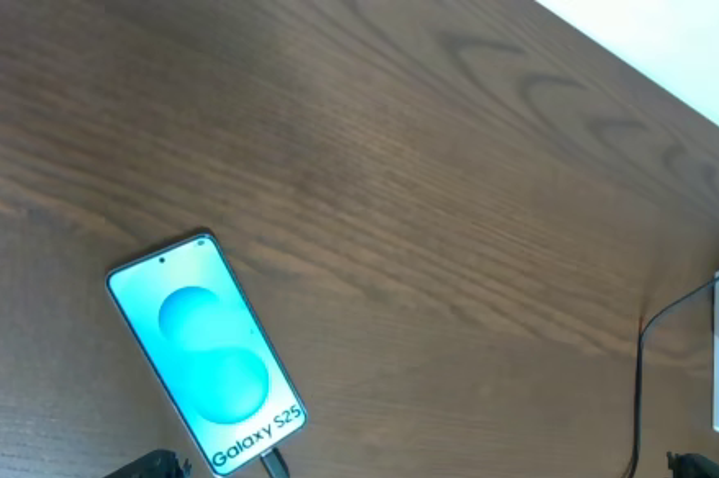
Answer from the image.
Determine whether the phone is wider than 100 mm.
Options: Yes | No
No
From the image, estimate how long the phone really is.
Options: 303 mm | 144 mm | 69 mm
144 mm
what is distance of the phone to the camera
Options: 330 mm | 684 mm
330 mm
